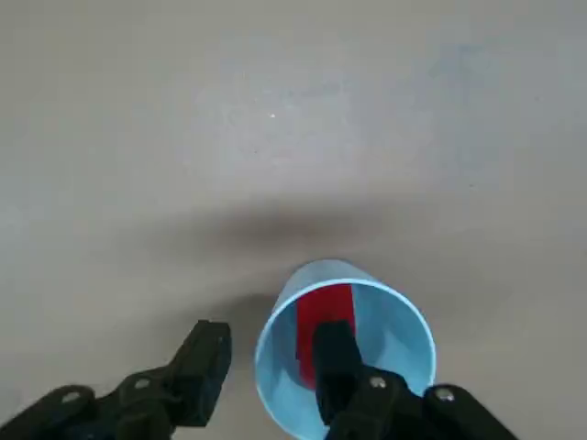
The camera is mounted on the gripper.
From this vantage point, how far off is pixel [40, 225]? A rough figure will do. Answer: 22cm
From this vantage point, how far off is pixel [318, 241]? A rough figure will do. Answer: 23cm
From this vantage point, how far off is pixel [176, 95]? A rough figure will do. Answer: 21cm
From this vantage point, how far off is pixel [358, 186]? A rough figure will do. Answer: 22cm
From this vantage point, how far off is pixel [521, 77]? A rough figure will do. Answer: 22cm
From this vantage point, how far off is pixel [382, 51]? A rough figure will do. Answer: 21cm
